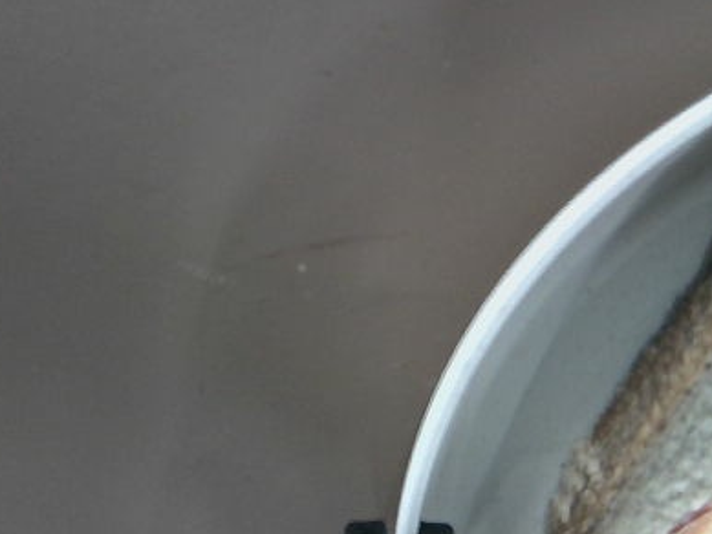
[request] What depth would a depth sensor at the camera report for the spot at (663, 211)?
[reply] About 0.143 m.
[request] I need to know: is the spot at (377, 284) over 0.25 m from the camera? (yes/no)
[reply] No.
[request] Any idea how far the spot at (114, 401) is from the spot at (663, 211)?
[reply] About 0.101 m.
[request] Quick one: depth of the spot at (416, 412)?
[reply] About 0.164 m.
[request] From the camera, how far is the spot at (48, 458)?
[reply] About 0.155 m.
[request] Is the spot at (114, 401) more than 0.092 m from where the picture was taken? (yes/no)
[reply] Yes.
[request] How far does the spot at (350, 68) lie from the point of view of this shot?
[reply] About 0.135 m.
